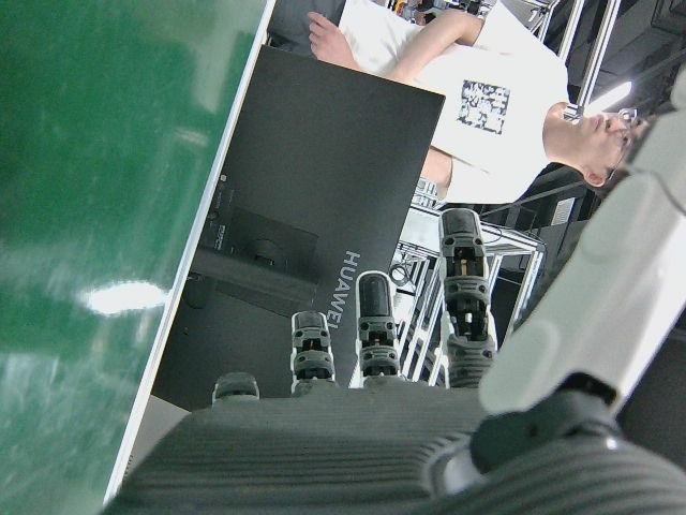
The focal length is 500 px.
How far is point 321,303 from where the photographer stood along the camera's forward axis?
65.3 centimetres

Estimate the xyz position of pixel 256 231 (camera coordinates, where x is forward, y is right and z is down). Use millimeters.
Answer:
(659, -116, -40)

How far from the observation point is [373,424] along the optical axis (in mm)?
86

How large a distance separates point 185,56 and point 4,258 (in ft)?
0.329

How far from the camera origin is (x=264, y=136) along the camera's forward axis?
0.642 meters

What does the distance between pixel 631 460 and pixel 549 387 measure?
13 millimetres

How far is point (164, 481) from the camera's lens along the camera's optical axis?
0.076 metres

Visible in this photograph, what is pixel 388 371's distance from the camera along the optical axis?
0.716ft

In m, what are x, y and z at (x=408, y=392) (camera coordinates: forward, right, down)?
(0.099, 0.013, 0.026)

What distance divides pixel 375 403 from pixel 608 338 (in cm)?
4.3

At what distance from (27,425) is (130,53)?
12.3 cm

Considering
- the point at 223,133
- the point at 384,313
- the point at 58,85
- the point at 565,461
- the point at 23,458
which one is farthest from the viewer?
the point at 223,133

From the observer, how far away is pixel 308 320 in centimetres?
23.6

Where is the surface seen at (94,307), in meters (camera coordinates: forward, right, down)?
(0.181, -0.091, 0.017)

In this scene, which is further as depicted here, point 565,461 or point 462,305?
point 462,305

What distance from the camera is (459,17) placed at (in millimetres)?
1306

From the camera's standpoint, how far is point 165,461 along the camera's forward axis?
0.261 ft

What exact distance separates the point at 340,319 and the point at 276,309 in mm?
89

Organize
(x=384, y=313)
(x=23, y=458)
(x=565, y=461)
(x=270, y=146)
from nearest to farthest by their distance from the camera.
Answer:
(x=565, y=461) → (x=23, y=458) → (x=384, y=313) → (x=270, y=146)

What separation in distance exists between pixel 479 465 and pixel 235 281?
535 millimetres

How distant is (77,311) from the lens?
0.169 m

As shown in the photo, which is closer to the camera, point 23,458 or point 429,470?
point 429,470

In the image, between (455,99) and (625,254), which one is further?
(455,99)
